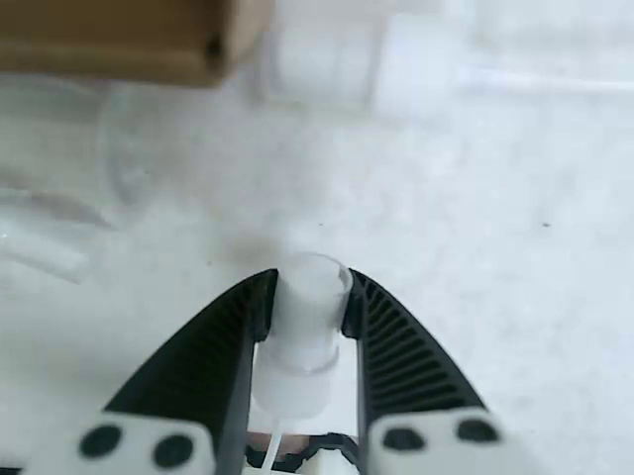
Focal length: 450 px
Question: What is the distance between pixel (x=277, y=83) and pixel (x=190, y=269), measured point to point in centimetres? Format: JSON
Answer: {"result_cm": 7.4}

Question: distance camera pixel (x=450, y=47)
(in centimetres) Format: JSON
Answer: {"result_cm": 10.9}

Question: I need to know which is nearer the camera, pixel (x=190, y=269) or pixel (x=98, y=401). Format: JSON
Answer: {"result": "pixel (x=190, y=269)"}

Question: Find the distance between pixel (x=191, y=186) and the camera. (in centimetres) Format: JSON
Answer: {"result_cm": 13.7}

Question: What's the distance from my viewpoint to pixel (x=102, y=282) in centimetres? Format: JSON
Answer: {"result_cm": 16.2}

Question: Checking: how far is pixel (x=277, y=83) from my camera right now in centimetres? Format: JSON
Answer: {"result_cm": 11.7}

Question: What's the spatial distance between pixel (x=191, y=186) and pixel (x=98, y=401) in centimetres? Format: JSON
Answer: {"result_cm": 12.4}

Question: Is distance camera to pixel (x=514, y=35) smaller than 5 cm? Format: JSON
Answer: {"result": false}

